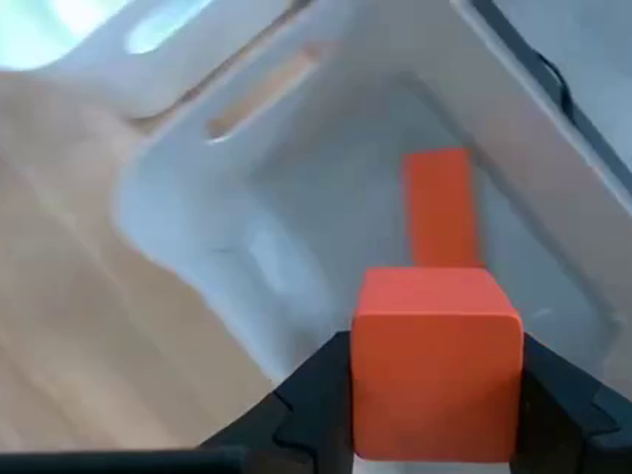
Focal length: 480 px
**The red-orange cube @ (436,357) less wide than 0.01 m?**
nope

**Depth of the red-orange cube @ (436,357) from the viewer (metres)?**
approximately 0.085 m

